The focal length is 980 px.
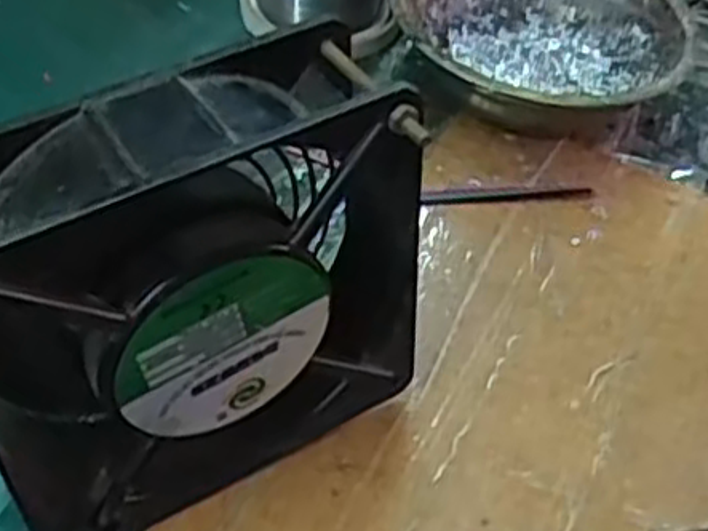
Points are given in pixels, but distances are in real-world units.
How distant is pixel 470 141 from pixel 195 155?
0.212m

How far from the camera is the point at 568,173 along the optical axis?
1.313 ft

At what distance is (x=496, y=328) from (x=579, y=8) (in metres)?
0.191

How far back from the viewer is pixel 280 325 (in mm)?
258

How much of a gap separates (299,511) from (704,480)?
12.8 centimetres

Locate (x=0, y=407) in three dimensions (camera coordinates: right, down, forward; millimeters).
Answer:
(-80, 32, 226)

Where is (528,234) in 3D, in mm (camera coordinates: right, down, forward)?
(67, -12, 374)

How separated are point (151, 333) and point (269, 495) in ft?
0.271

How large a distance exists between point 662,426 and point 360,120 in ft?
0.528

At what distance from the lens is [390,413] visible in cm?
31.7

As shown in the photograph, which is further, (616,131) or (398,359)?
(616,131)

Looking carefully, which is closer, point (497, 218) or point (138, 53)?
point (497, 218)

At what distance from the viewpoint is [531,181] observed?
15.43 inches

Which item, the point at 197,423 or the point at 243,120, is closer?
the point at 243,120

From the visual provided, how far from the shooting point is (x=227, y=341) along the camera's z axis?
25.0cm

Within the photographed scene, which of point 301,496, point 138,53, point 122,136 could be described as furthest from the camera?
point 138,53

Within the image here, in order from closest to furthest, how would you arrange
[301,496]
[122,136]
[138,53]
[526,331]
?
[122,136]
[301,496]
[526,331]
[138,53]

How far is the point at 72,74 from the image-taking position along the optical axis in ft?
1.368

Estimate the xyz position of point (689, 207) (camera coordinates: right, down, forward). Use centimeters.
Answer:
(13.5, -2.3, 39.0)

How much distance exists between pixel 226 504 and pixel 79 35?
0.240 meters

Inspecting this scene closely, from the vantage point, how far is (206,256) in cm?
23.7

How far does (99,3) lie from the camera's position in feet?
1.488

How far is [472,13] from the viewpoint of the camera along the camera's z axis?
0.457 m
